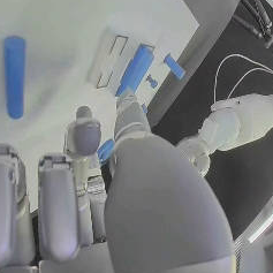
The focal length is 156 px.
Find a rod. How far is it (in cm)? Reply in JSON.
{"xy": [15, 75], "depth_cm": 8.3}
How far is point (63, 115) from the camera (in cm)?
18.1
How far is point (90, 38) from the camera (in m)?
0.129
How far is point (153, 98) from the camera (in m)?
0.435
